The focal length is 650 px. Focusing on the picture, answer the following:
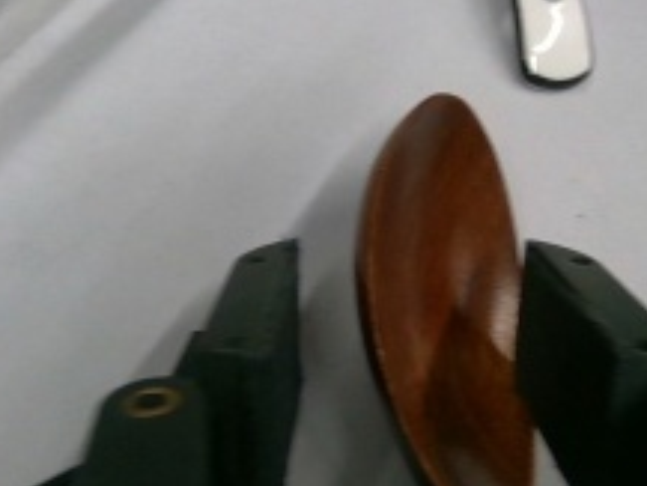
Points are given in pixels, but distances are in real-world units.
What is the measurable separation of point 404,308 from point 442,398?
13mm

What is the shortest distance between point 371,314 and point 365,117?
2.34 inches

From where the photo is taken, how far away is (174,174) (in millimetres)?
124

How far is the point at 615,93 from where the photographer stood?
5.58 inches

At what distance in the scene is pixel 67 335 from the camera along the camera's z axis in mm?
109

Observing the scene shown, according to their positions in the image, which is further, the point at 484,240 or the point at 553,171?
the point at 553,171

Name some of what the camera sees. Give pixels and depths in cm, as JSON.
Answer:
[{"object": "wooden spoon", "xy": [445, 311], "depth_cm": 9.1}]

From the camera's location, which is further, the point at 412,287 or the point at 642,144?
the point at 642,144

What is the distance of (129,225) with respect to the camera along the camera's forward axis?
0.12 m

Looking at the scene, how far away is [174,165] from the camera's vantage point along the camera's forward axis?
12.5 centimetres

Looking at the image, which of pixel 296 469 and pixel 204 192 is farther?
pixel 204 192

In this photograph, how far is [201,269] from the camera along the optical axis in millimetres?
116

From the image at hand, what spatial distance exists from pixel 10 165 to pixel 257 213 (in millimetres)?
47

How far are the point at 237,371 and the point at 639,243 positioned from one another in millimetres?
93

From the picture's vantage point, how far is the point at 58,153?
12.4 centimetres

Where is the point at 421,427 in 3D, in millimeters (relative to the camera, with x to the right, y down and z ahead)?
(13, 23, 81)

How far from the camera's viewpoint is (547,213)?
4.98 inches

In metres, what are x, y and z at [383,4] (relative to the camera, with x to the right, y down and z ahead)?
(0.014, -0.054, 0.148)
